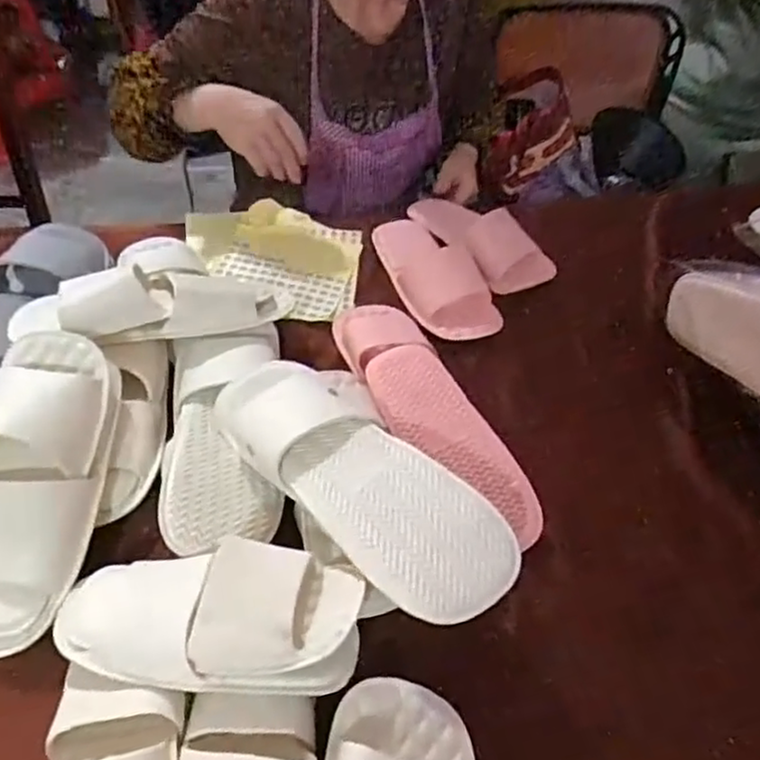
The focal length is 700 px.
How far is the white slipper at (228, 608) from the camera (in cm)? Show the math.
Edge pixels: (54, 620), (358, 630)
Real span parallel to the image plane ~ 23.8 cm
Span in pixels = sqrt((358 - 54)**2 + (630 - 620)**2) = 304 px
Depth = focal length * real span / span in pixels = 700 * 23.8 / 304 = 54.8 cm
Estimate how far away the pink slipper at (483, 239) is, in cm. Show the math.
Edge pixels: (429, 199), (530, 288)
Real span parallel to the image plane ~ 18.1 cm
Span in pixels = sqrt((530 - 429)**2 + (288 - 199)**2) = 135 px
Depth = focal length * real span / span in pixels = 700 * 18.1 / 135 = 93.9 cm
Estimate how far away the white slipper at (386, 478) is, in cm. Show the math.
Edge pixels: (245, 376), (495, 603)
Real span parallel to the image plane ~ 29.8 cm
Span in pixels = sqrt((495 - 245)**2 + (603 - 376)**2) = 338 px
Depth = focal length * real span / span in pixels = 700 * 29.8 / 338 = 61.7 cm
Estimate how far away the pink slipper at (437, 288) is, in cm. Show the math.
Edge pixels: (404, 219), (469, 340)
Real span parallel to the image plane ~ 17.6 cm
Span in pixels = sqrt((469 - 404)**2 + (340 - 219)**2) = 137 px
Depth = focal length * real span / span in pixels = 700 * 17.6 / 137 = 89.9 cm
